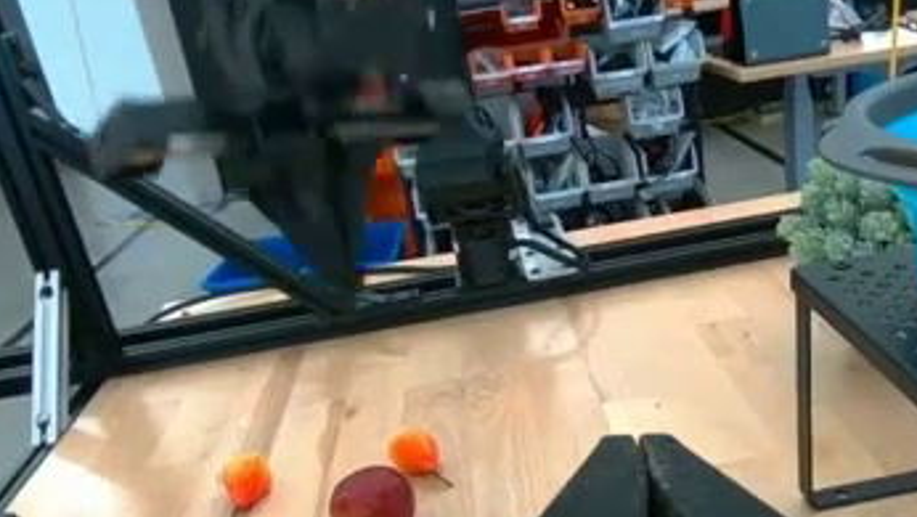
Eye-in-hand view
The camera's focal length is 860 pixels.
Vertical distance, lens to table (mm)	305
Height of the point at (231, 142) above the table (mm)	241
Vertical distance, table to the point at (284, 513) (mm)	0
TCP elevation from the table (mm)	242
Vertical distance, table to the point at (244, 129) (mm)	245
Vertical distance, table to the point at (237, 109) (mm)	254
